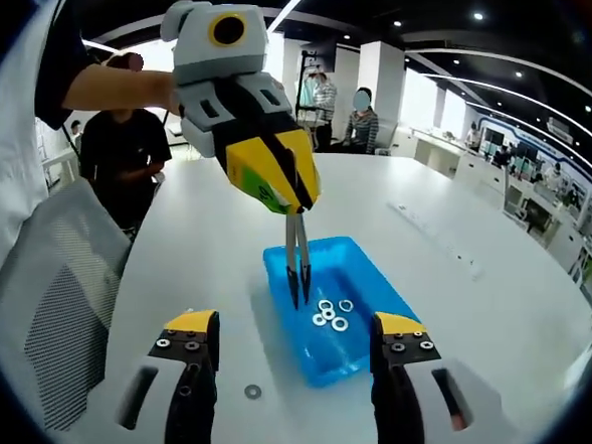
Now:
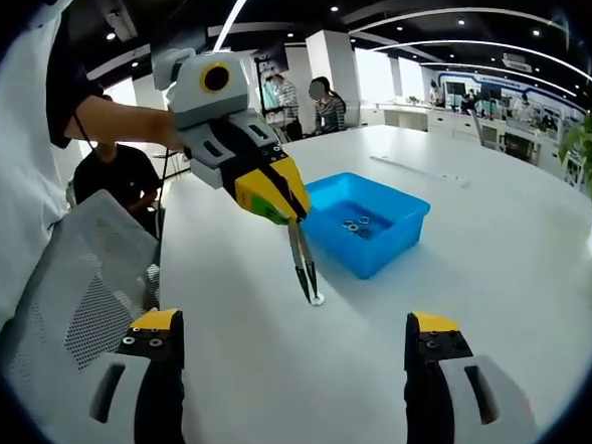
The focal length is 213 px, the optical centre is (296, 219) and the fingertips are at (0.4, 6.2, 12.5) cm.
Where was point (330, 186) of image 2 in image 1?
[325, 251]
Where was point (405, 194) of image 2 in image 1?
[395, 292]
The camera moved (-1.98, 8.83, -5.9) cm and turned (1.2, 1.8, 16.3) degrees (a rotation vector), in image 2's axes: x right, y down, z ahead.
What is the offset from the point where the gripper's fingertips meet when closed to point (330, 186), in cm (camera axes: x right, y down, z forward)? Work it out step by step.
Match in image 1: (325, 251)
Lens distortion: small
With the camera's turn undone = (325, 251) rotated by (-1.2, -1.8, -16.3) degrees = (327, 247)
Disparity in y = 247 - 186 = 61 px
Pixels from centre = 247 - 219 = 28 px
Depth = (focal length * move down - pixels from centre * move ahead) / disparity = (213 * 8.83 - 28 * (-5.9)) / 61 = (1880.79 - (-165.2)) / 61 = 2045.99 / 61 = 33.5 cm
Right of the camera = (x - centre x) * depth / focal length = (330 - 296) * 33.5 / 213 = 5.3 cm
Down from the camera = (y - centre y) * depth / focal length = (186 - 219) * 33.5 / 213 = -5.2 cm
From the fingertips = (right, down, depth) - fingertips = (5.3, -5.2, 33.5) - (0.4, 6.2, 12.5) = (4.9, -11.4, 21.0) cm
Is that point where the fingertips would close? no
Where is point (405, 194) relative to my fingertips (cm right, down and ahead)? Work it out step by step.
Match in image 1: (395, 292)
Lens distortion: too large to triangulate
Depth by eye ~ 25.2 cm
Right of the camera ~ 14.2 cm
Down from the camera ~ -3.2 cm
From the fingertips = (right, down, depth) - fingertips = (14.2, -3.2, 25.2) - (0.4, 6.2, 12.5) = (13.8, -9.4, 12.7) cm
Is that point where the fingertips would close? no
